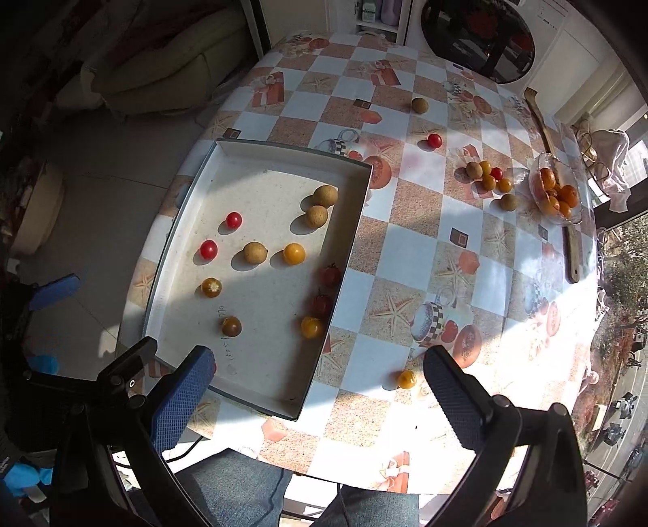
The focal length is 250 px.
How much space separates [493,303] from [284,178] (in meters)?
0.311

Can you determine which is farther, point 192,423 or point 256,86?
point 256,86

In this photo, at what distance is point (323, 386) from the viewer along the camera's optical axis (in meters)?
0.259

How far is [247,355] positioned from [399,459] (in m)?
0.227

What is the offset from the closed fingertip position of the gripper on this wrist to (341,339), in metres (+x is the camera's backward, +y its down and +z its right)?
(-0.137, 0.032, 0.025)

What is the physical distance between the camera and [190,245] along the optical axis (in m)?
0.289

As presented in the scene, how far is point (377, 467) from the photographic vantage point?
0.233 meters

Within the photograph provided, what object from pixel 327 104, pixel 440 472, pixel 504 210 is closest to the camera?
pixel 440 472

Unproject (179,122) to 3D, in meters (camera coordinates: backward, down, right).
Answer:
(-1.021, -0.852, -0.763)

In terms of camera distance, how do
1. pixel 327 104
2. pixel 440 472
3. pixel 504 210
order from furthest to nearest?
pixel 327 104, pixel 504 210, pixel 440 472

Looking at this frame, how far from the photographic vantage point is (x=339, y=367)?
0.856 feet

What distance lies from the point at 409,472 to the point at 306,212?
0.346 m

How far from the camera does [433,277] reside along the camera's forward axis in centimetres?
26.8

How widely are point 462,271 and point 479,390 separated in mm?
235

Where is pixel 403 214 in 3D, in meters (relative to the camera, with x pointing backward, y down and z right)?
(-0.282, -0.076, 0.103)

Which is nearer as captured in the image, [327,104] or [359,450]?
[359,450]

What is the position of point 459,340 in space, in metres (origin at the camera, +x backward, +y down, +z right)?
(-0.255, 0.075, 0.169)

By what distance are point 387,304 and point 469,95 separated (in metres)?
0.430

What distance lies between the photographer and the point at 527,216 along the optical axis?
0.887 feet

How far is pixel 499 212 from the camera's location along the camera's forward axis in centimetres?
27.4

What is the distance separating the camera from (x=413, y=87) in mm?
317

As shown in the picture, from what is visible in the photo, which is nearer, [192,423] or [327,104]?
[192,423]

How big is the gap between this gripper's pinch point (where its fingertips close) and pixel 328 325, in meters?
0.109

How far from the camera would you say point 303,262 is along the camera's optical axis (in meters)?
0.277

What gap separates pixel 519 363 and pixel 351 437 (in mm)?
246

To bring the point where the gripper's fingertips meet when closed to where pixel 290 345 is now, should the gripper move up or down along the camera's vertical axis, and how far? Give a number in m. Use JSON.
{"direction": "down", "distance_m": 0.038}

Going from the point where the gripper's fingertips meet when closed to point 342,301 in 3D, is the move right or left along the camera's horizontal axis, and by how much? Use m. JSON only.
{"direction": "right", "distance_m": 0.027}
